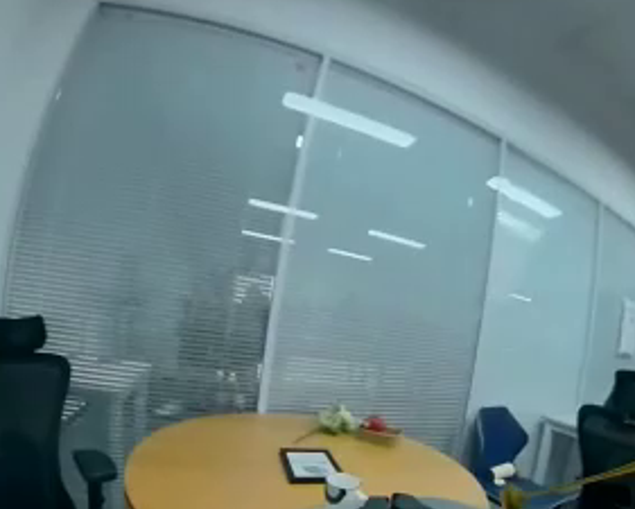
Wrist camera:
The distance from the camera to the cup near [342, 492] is 1.9 feet.
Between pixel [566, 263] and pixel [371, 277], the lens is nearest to pixel [371, 277].
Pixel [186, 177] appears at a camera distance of 4.6 feet.
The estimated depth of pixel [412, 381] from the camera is 4.9 feet.
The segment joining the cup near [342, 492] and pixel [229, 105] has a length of 4.9 feet.
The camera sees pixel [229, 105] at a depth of 4.8 feet.
